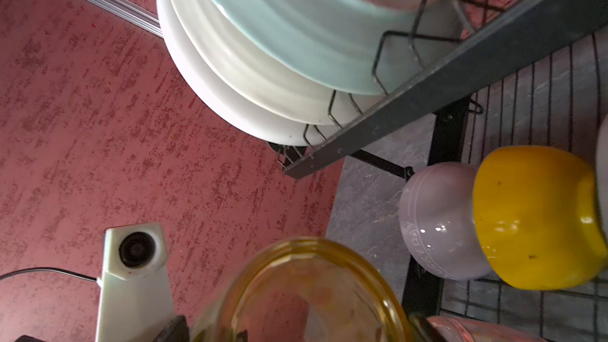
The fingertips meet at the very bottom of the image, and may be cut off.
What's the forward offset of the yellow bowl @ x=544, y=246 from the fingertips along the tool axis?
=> 8.5 cm
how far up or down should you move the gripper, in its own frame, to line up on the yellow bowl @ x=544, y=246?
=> 4.1 cm down
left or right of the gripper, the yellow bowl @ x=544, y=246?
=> right
